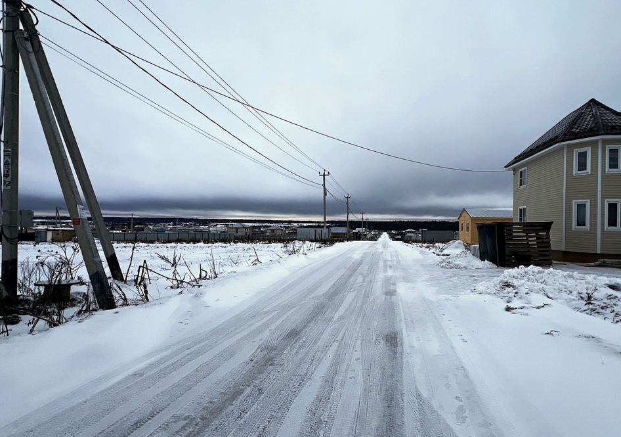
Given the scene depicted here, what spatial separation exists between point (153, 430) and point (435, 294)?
6.53 meters

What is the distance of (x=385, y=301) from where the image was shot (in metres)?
7.01

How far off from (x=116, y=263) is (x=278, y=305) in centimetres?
491

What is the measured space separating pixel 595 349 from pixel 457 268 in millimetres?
9228

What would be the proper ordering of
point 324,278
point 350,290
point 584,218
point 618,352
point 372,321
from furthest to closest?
point 584,218
point 324,278
point 350,290
point 372,321
point 618,352

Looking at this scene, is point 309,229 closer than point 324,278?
No

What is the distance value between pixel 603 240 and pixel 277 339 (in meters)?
17.1

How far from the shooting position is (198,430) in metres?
2.80

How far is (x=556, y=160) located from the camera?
625 inches

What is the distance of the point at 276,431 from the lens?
272cm

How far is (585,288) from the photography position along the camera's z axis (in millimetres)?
6952

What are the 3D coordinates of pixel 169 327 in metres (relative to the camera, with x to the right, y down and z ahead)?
(-2.19, 1.73, 5.49)

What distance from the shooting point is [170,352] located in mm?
4489

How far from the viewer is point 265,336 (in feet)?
16.5

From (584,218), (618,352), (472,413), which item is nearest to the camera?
(472,413)

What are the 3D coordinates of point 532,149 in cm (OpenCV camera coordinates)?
(1308, -403, 1783)

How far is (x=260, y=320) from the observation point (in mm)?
5845

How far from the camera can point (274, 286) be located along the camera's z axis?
8.99 m

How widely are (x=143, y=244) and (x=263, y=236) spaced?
19.0 metres

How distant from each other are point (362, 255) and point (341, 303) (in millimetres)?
13206

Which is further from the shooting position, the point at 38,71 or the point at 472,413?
the point at 38,71

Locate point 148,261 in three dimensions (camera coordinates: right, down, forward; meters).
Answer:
(-7.15, 1.91, 15.50)

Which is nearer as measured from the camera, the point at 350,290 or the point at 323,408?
the point at 323,408
